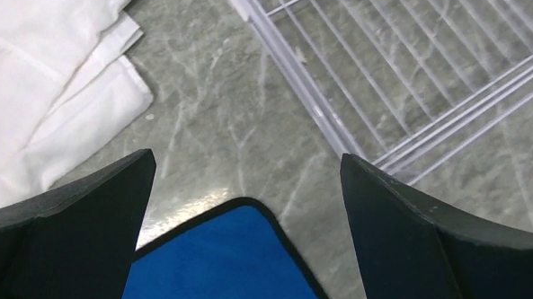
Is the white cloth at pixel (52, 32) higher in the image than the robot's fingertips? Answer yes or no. Yes
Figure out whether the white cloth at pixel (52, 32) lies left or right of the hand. Left
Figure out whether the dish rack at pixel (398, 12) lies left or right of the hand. Right
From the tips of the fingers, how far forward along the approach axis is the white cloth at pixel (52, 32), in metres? 0.217 m
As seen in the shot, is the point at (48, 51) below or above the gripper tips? Above
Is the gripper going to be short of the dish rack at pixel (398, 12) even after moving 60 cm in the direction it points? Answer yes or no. No
